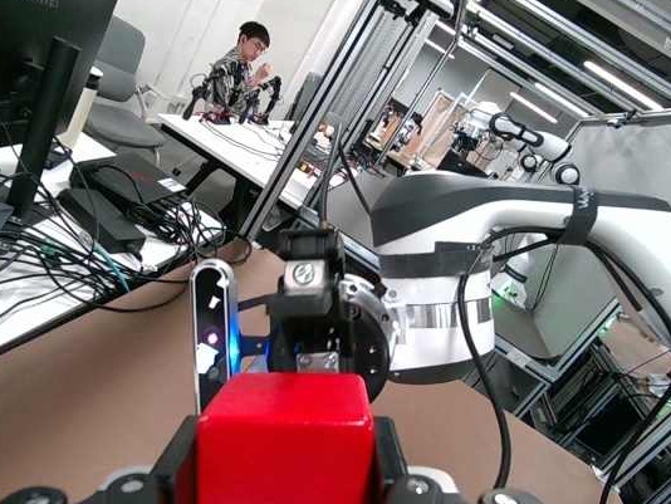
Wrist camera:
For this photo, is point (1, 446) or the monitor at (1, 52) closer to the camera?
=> Point (1, 446)
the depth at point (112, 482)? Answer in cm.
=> About 11.3 centimetres
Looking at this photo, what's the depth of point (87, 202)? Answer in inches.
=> About 38.9 inches
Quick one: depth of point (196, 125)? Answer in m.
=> About 2.257 metres
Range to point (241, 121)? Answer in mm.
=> About 2718 millimetres
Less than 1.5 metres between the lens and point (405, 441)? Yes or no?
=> Yes
